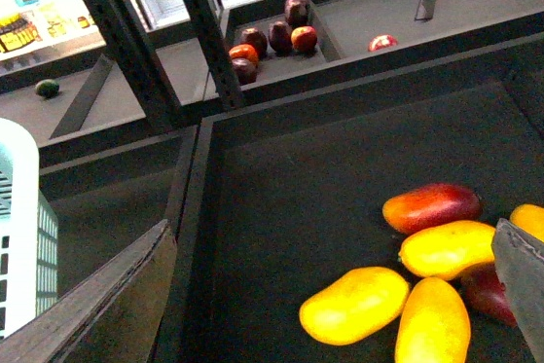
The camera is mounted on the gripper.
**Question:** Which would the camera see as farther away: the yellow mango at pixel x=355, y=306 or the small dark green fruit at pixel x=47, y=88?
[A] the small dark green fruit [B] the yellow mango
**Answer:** [A]

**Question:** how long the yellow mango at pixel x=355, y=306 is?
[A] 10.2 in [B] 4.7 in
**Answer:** [B]

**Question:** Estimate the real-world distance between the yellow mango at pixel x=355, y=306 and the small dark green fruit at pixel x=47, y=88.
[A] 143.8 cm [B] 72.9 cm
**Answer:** [A]

